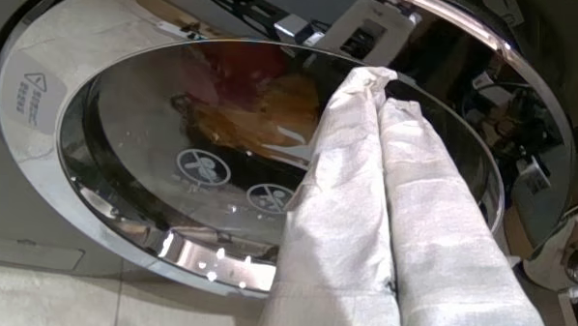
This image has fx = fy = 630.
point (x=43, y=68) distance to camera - 21.0 in.
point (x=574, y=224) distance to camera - 34.7 in.
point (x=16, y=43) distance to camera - 20.1 in.
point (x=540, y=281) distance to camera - 43.2 in.
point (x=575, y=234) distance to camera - 36.0 in.
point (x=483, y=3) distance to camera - 18.8 in.
